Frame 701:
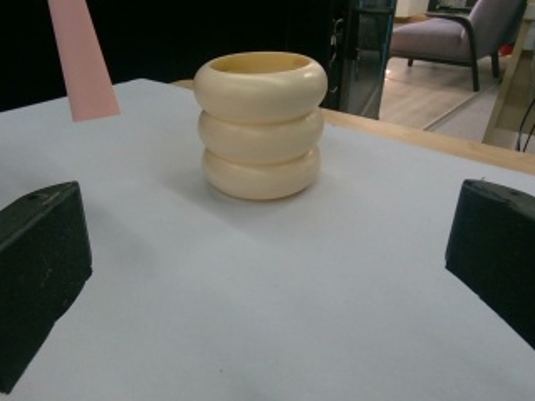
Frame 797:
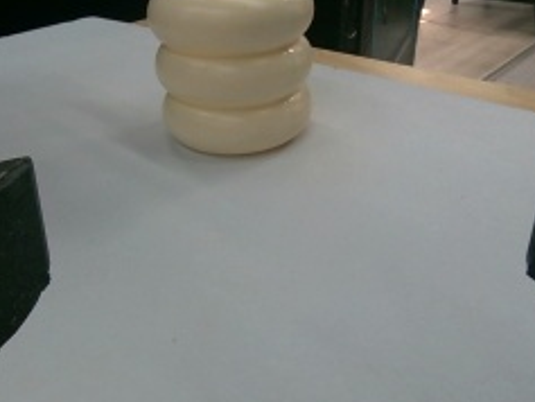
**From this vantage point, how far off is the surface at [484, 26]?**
3.11m

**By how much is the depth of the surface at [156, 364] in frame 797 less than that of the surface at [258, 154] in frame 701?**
0.09m

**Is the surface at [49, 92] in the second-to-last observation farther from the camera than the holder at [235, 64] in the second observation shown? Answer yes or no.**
yes

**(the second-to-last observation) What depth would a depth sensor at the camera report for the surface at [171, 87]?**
0.59m

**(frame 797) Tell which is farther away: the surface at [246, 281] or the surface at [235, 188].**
the surface at [235, 188]

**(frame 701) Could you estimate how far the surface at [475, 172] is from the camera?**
0.33m

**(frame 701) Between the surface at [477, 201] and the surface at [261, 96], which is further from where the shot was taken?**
the surface at [261, 96]

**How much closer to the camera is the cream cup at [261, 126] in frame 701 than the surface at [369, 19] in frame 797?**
1.32m

